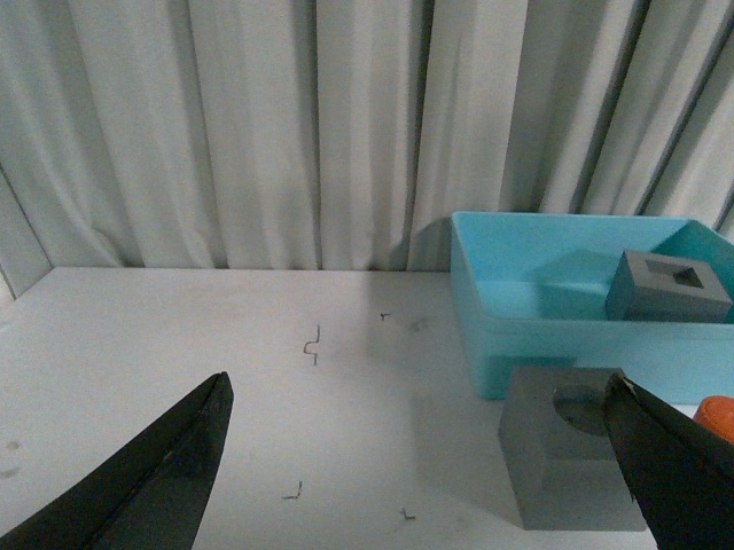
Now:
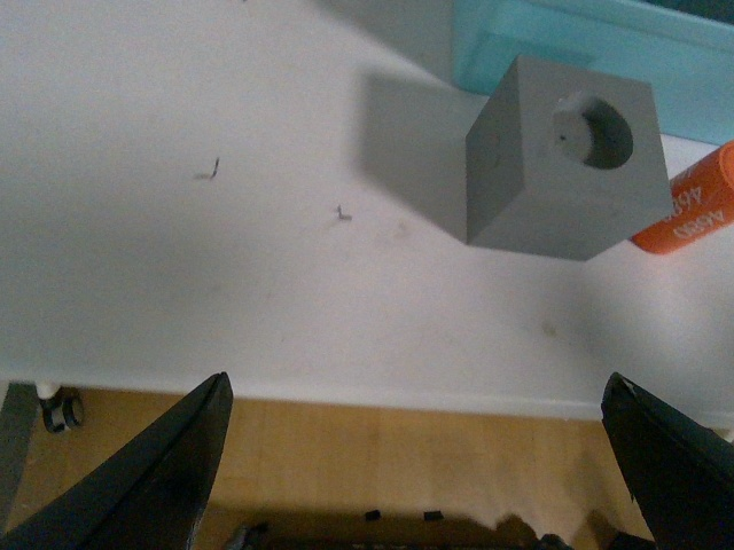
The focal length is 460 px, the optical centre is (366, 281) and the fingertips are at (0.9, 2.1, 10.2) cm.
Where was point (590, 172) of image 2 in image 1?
[597, 440]
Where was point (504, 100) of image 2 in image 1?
[515, 399]
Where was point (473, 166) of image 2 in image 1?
[509, 456]
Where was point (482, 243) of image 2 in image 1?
[538, 525]
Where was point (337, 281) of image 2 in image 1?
out of view
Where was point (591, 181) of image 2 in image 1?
[601, 447]
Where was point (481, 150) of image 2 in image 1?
[511, 442]
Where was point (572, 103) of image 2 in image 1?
[567, 392]
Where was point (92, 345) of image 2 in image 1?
out of view
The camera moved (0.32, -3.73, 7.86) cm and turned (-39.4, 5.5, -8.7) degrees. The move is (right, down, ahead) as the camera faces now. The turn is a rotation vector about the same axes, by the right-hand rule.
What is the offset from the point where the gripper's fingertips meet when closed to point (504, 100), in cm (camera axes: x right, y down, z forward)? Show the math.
Same point in image 1: (515, 399)
Lens distortion: small
With the camera's turn undone = (515, 399) rotated by (39.4, -5.5, 8.7) degrees = (478, 88)
Disparity in x = 478 - 504 = -26 px
Pixels from centre = 478 - 366 = 112 px
Depth = (focal length · move right - pixels from centre · move ahead) / disparity = (460 · 0.32 - 112 · 7.86) / (-26) = (147.2 - 880.32) / (-26) = -733.12 / (-26) = 28.2 cm
Right of the camera = (x - centre x) · depth / focal length = (504 - 366) · 28.2 / 460 = 8.5 cm
Down from the camera = (y - centre y) · depth / focal length = (100 - 281) · 28.2 / 460 = -11.1 cm
From the fingertips = (right, down, depth) - fingertips = (8.5, -11.1, 28.2) - (0.9, 2.1, 10.2) = (7.6, -13.2, 18.0) cm
If I closed now, would that point be between the fingertips? no
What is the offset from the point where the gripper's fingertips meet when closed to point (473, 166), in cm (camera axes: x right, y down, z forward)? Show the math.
Same point in image 1: (509, 456)
Lens distortion: small, but the shift is too small to rely on once the turn is undone
Estimated depth ≈ 31.8 cm
Right of the camera = (x - centre x) · depth / focal length = (473 - 366) · 31.8 / 460 = 7.4 cm
Down from the camera = (y - centre y) · depth / focal length = (166 - 281) · 31.8 / 460 = -8.0 cm
From the fingertips = (right, down, depth) - fingertips = (7.4, -8.0, 31.8) - (0.9, 2.1, 10.2) = (6.5, -10.1, 21.6) cm
If I closed now, would that point be between the fingertips? no
